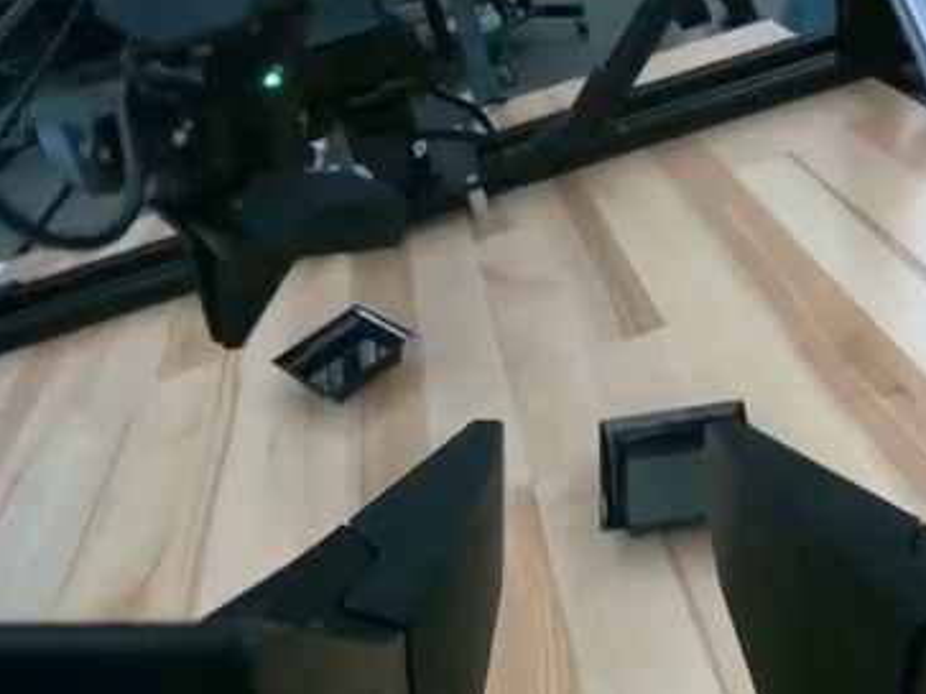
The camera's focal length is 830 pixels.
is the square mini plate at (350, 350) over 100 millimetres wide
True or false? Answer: False
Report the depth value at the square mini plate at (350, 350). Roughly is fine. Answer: 19 inches
